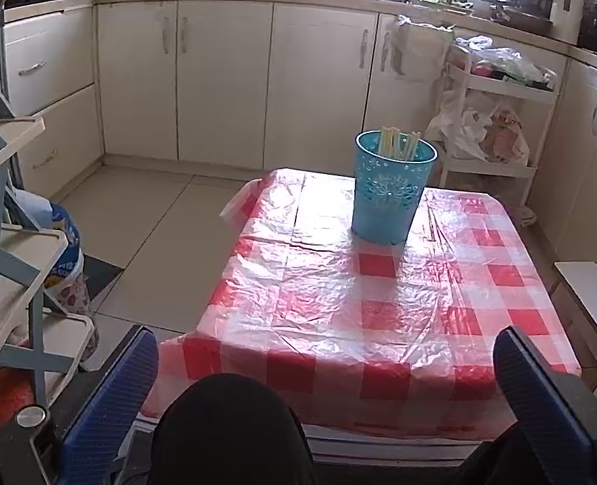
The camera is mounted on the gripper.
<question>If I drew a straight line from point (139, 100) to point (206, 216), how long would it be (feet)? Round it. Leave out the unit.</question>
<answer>2</answer>
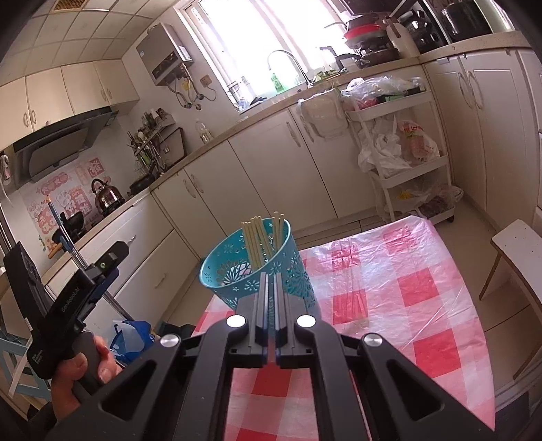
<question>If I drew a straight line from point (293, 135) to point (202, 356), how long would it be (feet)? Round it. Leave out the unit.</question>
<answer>3</answer>
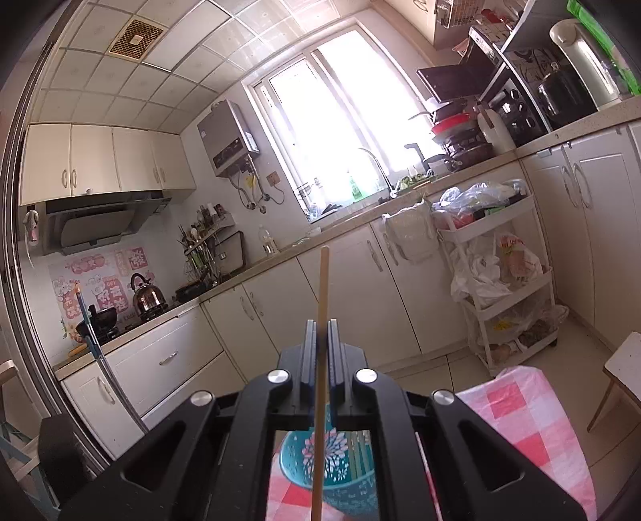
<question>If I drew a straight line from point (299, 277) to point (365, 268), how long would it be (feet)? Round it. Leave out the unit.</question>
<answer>1</answer>
